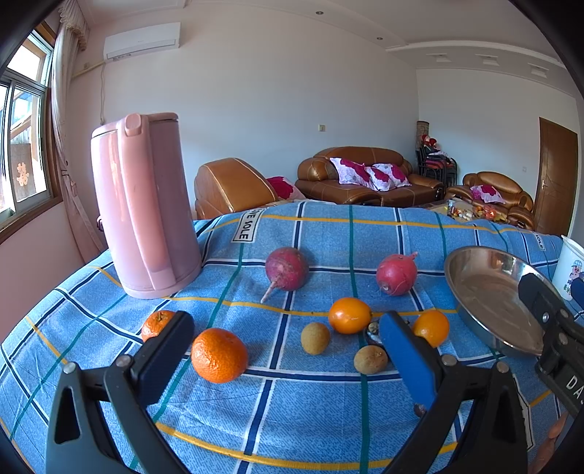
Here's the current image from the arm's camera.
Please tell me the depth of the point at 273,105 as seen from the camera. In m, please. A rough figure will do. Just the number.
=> 2.2
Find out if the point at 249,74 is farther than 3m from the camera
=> No
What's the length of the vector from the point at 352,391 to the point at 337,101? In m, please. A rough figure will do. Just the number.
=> 3.2
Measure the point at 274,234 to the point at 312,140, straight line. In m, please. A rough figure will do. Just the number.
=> 2.6
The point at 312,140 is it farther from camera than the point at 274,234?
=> Yes
